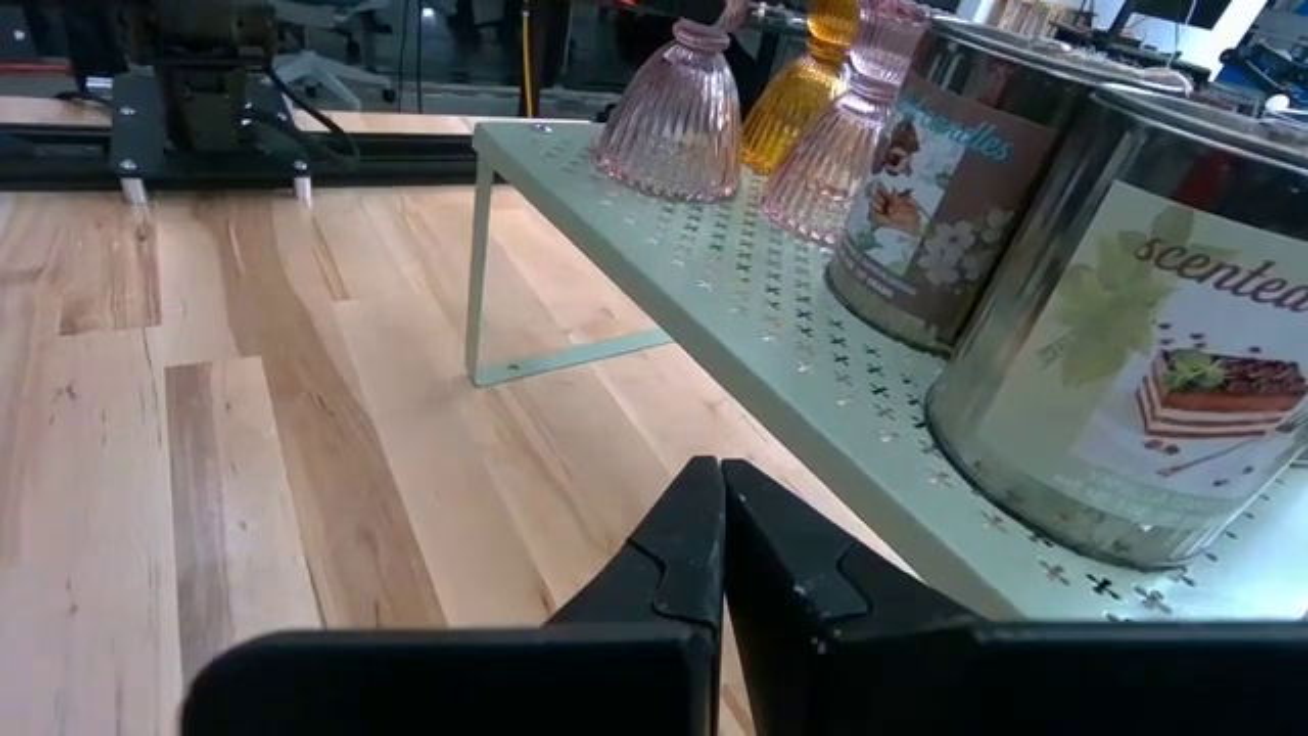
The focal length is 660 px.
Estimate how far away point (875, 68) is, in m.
0.263
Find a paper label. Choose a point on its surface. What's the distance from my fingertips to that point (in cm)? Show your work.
Where the fingertips would meet: pixel (732, 483), depth ~ 10.9 cm
Paper label: pixel (1147, 411), depth ~ 13.2 cm
Ahead = object depth - fingertip depth = 13.2 - 10.9 = 2.3 cm
Right of the fingertips ~ 8.6 cm
Down from the fingertips ~ -1.0 cm
Distance = sqrt(ahead**2 + right**2 + down**2) = sqrt(2.3**2 + 8.6**2 + (-1.0)**2) = 9.0 cm
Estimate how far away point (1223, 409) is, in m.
0.127
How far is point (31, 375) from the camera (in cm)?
32.3
